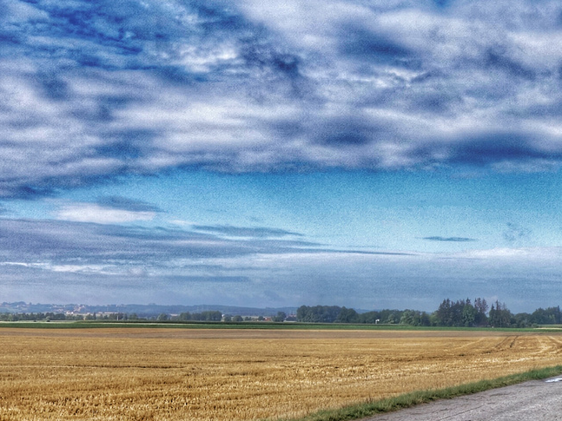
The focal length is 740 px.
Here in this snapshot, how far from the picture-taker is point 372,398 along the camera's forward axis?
960 inches

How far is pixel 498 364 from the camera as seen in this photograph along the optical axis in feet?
147

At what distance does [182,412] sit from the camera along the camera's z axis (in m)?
23.2

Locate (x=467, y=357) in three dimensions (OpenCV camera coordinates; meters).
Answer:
(13.84, 10.70, 54.00)

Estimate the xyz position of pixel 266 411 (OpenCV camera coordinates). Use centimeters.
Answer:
(-17, 559, 2235)

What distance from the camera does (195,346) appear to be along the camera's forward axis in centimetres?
7193

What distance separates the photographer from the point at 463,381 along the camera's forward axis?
105ft

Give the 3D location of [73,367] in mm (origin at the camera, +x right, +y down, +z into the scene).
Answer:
(-10630, 8314, 45083)

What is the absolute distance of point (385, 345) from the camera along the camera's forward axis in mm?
76279

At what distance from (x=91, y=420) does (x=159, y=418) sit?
170cm

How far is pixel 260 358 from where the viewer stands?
51.8m

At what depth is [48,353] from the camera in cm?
6054

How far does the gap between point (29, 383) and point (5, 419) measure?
12.4m

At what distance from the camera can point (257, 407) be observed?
928 inches
